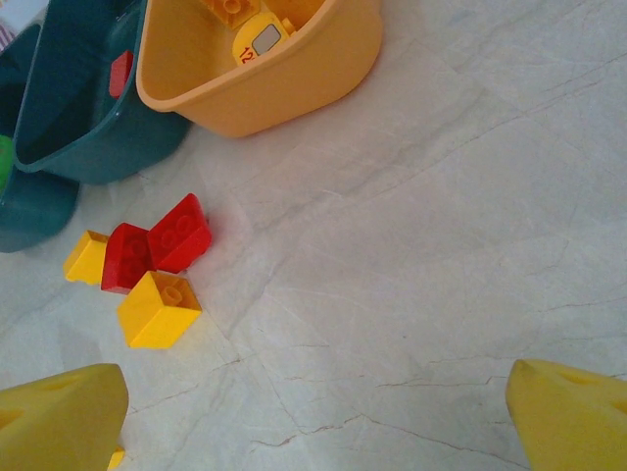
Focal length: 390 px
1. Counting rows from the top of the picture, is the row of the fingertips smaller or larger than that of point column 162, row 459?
Smaller
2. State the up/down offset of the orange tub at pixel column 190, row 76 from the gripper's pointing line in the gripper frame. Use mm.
54 up
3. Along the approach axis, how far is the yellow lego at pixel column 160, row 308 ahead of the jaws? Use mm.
121
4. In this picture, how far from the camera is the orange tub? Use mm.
290
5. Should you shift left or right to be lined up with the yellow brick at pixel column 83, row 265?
left
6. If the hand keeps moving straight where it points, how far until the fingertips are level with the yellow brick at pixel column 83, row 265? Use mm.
192
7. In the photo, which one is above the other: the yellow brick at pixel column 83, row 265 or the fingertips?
The yellow brick at pixel column 83, row 265
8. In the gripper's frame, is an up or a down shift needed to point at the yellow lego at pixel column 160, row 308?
down
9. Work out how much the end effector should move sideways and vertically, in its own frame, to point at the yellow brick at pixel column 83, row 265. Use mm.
180 left / 81 down
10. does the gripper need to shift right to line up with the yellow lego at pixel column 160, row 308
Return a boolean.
False
